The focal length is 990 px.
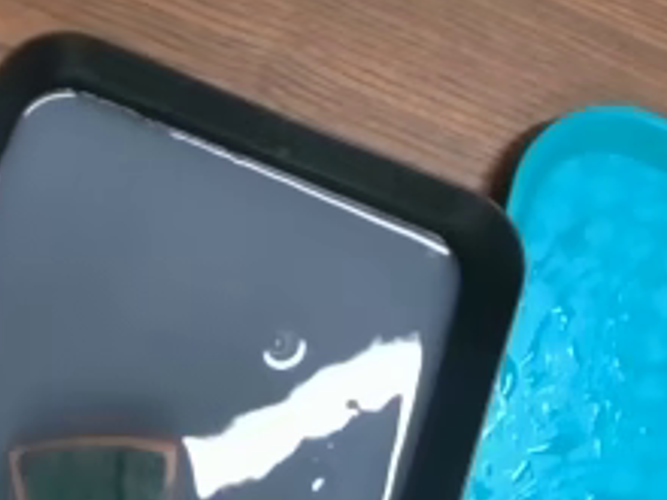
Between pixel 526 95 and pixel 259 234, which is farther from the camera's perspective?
pixel 526 95

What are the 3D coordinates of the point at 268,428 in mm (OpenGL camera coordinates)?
(-23, -61, -341)

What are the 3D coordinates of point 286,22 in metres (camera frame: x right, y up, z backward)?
(-0.019, 0.087, -0.376)

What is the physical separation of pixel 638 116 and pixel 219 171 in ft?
0.546

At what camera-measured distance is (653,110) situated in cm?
41.4

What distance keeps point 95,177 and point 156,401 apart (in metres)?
0.080

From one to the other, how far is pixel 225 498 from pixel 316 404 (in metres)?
0.045

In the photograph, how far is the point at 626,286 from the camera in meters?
0.393

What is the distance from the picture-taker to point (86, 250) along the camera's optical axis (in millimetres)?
334

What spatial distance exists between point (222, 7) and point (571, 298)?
0.173 meters

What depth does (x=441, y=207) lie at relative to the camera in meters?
0.350

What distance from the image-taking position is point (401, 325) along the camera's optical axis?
360 mm

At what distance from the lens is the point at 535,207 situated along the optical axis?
387 millimetres

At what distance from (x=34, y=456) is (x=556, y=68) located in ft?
0.821

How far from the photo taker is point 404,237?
365mm

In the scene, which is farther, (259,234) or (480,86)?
(480,86)

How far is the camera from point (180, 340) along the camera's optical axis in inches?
13.29

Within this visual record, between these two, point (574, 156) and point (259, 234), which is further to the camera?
point (574, 156)

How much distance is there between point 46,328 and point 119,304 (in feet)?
0.084

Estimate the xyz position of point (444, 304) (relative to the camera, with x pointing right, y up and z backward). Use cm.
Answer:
(3.9, -2.0, -36.5)

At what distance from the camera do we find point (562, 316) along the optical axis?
15.08 inches
